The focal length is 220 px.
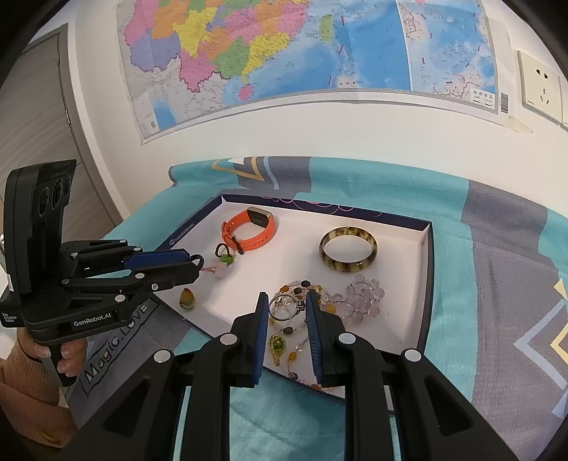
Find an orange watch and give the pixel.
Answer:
[256, 227]

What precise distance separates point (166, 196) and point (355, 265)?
48.6 cm

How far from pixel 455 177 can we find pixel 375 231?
16.3 centimetres

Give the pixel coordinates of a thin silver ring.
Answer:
(283, 316)

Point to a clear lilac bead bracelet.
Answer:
[366, 301]

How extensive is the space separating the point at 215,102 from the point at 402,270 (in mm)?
447

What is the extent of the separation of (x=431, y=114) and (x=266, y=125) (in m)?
0.278

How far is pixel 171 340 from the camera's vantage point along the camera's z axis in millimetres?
180

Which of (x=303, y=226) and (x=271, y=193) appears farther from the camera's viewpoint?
(x=271, y=193)

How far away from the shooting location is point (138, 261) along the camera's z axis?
15.2 centimetres

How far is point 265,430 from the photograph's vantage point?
11.1 cm

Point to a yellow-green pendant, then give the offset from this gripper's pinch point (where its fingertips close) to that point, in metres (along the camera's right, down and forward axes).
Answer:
[277,346], offset (-0.008, 0.043, 0.028)

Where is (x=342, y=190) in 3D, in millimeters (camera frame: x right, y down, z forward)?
(91, -86, 333)

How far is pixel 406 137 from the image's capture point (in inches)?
9.77

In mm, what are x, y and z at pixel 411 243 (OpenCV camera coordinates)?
(140, -1, 213)

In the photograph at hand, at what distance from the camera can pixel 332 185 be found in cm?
33.9

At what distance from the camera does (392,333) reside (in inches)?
5.85

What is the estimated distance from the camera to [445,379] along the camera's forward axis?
49mm

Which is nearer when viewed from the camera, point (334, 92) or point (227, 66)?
point (334, 92)

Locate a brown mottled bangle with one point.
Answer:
[348,268]

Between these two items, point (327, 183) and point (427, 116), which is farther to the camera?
point (327, 183)

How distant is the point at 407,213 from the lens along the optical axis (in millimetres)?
259
